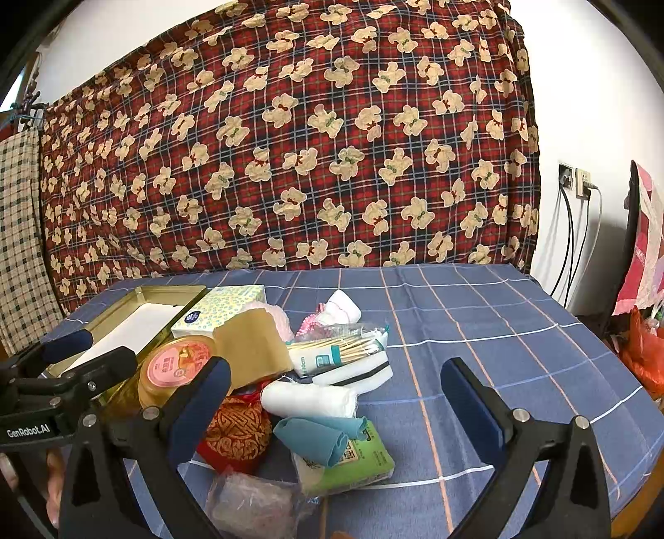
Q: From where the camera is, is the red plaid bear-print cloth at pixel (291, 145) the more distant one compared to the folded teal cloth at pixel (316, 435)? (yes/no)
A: yes
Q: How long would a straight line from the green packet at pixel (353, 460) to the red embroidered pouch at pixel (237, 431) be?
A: About 9.2 centimetres, straight-line.
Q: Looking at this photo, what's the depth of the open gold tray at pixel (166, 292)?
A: 41.7 centimetres or so.
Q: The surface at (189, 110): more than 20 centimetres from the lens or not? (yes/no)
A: yes
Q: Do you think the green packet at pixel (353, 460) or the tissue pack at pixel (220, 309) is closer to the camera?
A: It's the green packet.
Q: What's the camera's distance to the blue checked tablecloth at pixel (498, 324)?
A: Close to 33.1 centimetres.
